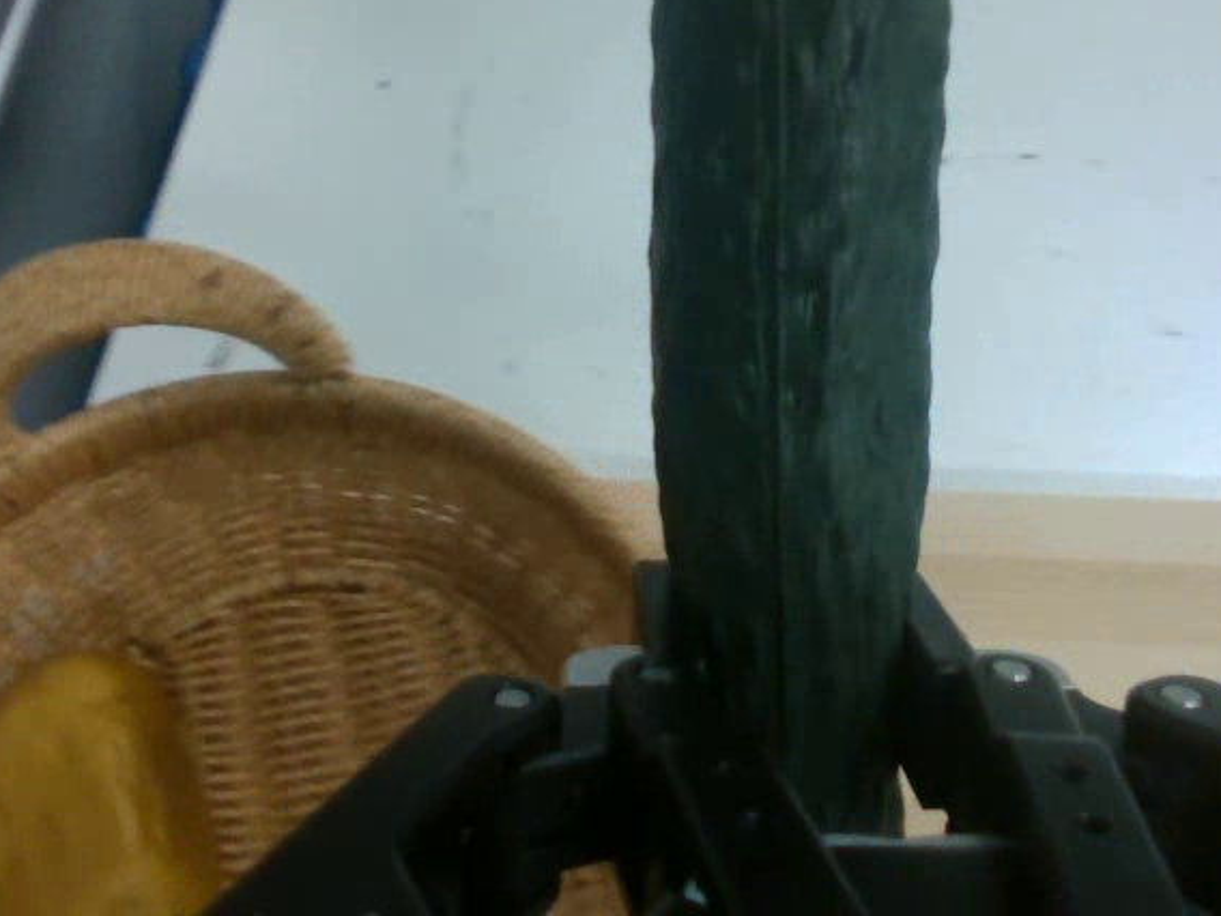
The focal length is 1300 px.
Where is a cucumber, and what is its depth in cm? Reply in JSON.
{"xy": [794, 315], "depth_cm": 13.1}
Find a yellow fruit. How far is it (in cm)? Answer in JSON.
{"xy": [59, 788], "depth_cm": 34.3}
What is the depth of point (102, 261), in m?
0.332
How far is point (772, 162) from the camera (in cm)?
12.7
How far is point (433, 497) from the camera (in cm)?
38.1
